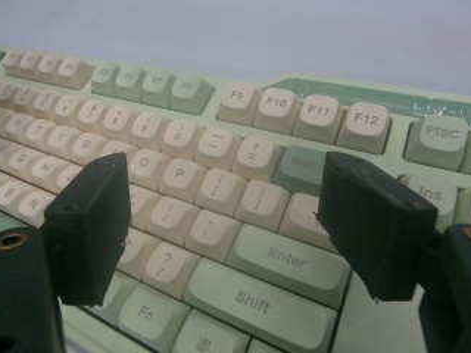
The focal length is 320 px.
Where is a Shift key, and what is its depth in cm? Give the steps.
Pixel: (281, 318)
Endpoints: (190, 281), (330, 338)
Apparent span = sqrt((330 - 190)^2 + (338 - 281)^2) = 151 px
Actual span ≈ 4.8 cm
Depth = focal length * actual span / apparent span = 320 * 4.8 / 151 = 10.2 cm
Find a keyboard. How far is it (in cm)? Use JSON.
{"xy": [236, 283], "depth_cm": 11.2}
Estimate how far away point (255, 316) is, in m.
0.104
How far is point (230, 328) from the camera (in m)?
0.107
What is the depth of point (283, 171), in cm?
12.8
